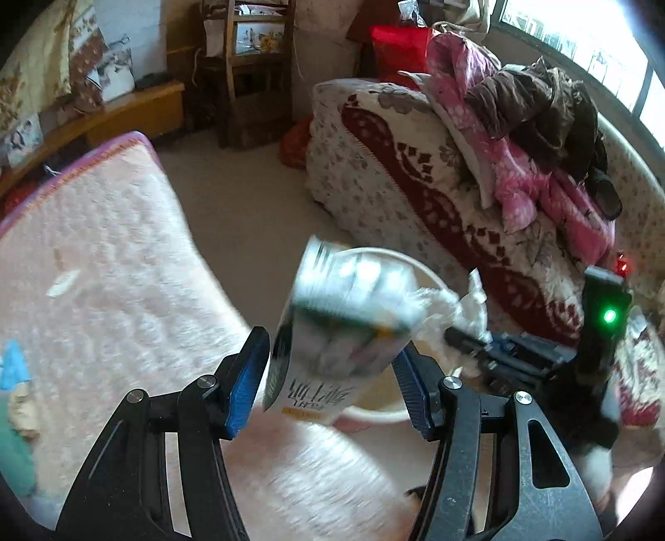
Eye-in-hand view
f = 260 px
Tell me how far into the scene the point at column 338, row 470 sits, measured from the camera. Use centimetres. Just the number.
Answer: 16.0
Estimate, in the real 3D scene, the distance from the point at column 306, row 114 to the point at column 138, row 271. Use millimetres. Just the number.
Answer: 1380
